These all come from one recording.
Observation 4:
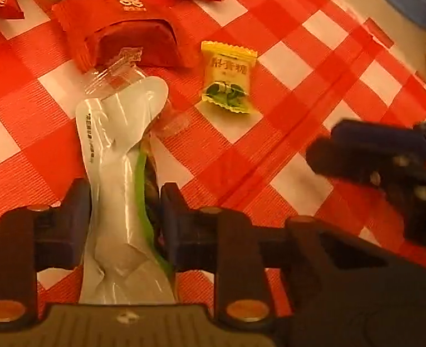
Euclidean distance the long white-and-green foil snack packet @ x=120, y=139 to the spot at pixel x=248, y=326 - 0.103 m.
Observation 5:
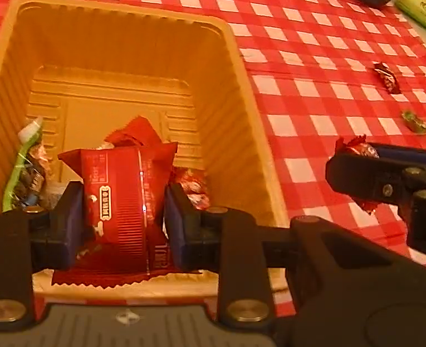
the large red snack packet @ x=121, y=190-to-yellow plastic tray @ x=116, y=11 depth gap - 0.214 m.
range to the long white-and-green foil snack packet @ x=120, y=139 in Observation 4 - 0.152 m.
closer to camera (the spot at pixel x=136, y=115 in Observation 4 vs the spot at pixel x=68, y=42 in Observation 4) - The spot at pixel x=136, y=115 in Observation 4.
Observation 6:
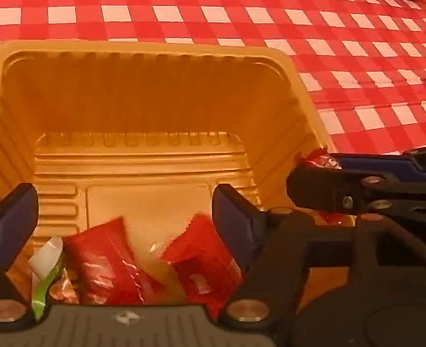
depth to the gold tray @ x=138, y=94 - 0.283 m.
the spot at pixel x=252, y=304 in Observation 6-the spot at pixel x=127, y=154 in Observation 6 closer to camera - The spot at pixel x=252, y=304 in Observation 6.
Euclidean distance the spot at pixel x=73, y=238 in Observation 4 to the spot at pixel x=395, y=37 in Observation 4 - 0.304 m.
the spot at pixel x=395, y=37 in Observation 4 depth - 0.307 m.
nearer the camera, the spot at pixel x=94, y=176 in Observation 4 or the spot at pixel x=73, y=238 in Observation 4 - The spot at pixel x=73, y=238 in Observation 4.
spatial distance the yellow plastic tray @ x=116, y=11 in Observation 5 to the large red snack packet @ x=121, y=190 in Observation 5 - 0.270 m.
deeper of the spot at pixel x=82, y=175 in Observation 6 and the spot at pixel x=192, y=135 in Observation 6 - The spot at pixel x=192, y=135 in Observation 6.
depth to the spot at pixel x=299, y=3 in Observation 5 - 0.613 m.
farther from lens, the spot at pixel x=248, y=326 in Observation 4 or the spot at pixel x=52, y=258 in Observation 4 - The spot at pixel x=52, y=258 in Observation 4.
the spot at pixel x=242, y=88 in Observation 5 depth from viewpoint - 0.344 m.
